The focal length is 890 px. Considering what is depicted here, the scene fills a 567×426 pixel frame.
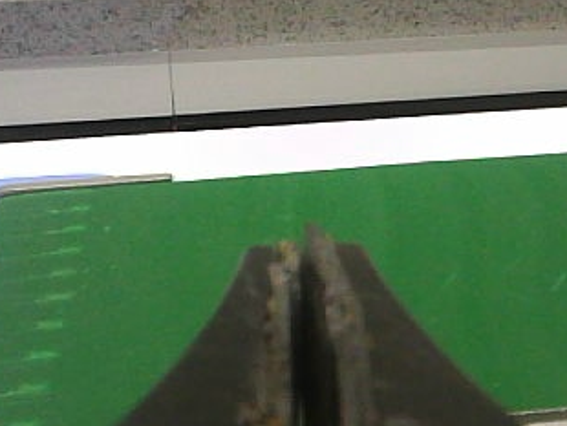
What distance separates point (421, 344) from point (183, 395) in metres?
0.03

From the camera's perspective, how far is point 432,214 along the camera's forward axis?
36.6cm

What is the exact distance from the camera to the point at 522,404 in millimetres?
277

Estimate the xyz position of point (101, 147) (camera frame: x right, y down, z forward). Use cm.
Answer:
(-11.5, -4.2, 56.8)

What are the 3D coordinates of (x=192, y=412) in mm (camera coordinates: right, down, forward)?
(-8, 17, 82)

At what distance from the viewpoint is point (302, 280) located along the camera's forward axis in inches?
4.89

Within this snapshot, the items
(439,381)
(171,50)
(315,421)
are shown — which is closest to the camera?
(439,381)

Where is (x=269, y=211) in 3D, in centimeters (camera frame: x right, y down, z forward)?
(-0.6, -0.1, 37.4)

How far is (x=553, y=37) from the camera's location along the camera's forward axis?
0.57 meters

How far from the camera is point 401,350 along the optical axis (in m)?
0.09

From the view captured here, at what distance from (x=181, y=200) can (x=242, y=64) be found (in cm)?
20.4

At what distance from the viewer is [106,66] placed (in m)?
0.56

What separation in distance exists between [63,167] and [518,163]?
0.28 m

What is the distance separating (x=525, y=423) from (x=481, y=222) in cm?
10.9

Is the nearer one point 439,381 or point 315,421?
point 439,381

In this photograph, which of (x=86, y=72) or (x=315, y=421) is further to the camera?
(x=86, y=72)

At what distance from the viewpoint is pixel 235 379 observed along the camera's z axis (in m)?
0.09

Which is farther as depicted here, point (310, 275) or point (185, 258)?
point (185, 258)

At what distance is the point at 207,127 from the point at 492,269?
0.974 ft

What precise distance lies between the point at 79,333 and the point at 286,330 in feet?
0.74

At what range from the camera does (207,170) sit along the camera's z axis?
0.54 meters

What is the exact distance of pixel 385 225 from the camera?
36.2 centimetres

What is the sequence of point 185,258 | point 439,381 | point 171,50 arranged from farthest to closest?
point 171,50, point 185,258, point 439,381
